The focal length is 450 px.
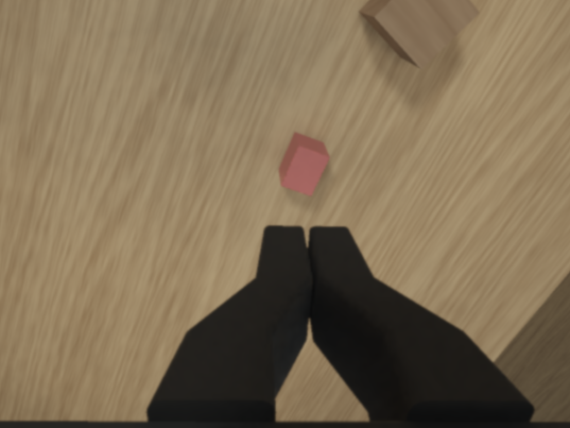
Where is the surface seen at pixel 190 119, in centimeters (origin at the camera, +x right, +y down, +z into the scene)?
(-6.2, -6.2, 29.3)

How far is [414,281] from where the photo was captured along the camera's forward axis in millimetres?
369

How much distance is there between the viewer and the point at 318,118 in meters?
0.299

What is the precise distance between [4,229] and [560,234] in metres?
0.414

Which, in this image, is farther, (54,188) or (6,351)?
(6,351)

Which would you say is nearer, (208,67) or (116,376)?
(208,67)

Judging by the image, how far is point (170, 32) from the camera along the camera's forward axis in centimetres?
26.7

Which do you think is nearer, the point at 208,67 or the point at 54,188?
the point at 208,67

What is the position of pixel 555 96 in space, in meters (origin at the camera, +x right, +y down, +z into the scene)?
(0.177, -0.078, 0.303)

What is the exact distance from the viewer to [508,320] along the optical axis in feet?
1.295

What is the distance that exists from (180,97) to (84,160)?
0.081 m

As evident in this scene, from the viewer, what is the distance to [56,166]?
0.990 ft

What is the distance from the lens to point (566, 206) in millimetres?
345

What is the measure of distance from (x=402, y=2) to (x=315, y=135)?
9.9 cm

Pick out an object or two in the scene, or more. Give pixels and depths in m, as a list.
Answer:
- block (419, 10): 0.235 m

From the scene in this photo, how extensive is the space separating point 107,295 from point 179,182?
0.117m

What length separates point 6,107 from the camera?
0.281m

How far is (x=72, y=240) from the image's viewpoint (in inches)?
12.98
